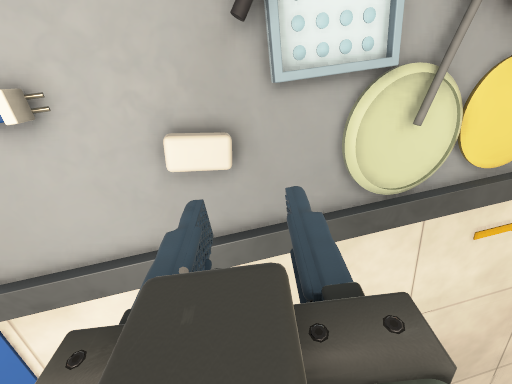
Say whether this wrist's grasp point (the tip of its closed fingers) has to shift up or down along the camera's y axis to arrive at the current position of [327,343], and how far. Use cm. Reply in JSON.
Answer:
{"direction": "down", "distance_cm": 2.2}

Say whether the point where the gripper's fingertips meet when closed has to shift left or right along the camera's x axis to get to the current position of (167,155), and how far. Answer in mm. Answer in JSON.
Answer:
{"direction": "left", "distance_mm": 111}

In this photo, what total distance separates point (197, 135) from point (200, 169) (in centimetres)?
4.6

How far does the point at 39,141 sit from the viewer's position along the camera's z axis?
12.90 inches

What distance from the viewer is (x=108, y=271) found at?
15.41 inches

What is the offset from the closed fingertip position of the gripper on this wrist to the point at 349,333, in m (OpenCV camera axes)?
(0.027, 0.021, -0.097)

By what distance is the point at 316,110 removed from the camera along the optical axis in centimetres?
38.5

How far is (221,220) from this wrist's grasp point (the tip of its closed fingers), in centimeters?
27.4

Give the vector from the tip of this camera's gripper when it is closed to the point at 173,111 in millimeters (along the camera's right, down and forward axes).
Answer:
(-105, -120, 188)

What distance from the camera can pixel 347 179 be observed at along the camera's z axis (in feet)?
1.46

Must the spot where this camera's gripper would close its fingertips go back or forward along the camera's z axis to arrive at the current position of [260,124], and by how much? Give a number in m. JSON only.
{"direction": "forward", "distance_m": 0.219}

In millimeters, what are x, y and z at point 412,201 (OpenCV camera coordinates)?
(279, 17, 461)

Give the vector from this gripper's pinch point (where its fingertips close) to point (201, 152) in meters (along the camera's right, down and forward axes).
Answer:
(-0.068, -0.065, 0.187)

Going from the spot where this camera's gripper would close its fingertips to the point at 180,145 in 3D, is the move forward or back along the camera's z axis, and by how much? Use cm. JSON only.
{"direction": "forward", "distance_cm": 17.8}

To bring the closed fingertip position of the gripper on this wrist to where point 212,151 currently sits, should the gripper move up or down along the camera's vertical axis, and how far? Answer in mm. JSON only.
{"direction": "up", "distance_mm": 67}

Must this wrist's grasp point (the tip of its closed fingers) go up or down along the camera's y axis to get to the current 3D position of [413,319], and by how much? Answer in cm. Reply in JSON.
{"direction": "down", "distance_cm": 1.8}

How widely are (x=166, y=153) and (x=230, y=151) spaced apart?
84 mm

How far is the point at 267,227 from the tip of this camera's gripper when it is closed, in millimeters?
289

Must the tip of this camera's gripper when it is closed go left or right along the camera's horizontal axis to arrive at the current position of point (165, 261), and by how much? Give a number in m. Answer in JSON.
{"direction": "left", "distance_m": 0.032}
